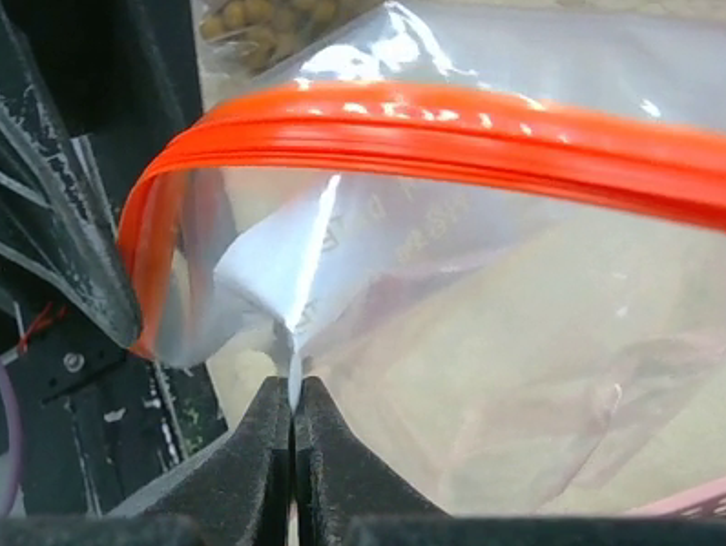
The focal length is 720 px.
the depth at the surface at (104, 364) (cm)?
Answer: 46.8 cm
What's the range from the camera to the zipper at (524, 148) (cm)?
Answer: 11.3 cm
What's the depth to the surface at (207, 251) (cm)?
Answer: 15.9 cm
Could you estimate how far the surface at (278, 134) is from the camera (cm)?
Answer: 12.2 cm
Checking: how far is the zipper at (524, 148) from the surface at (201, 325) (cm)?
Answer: 9.2 cm
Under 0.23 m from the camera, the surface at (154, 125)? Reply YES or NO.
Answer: YES
